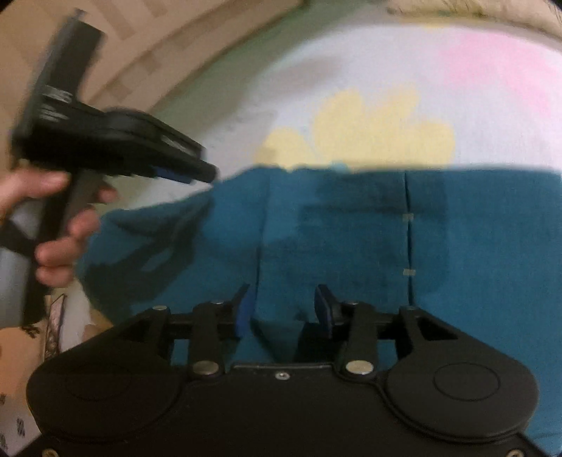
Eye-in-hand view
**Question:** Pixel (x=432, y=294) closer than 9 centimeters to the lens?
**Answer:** No.

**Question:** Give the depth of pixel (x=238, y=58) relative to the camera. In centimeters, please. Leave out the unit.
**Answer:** 66.1

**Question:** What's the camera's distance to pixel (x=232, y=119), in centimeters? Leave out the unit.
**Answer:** 41.7

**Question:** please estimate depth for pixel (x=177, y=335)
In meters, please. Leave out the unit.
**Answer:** 0.084

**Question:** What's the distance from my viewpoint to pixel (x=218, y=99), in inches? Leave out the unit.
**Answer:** 20.3

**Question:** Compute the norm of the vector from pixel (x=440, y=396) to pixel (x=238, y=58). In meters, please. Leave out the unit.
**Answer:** 0.865

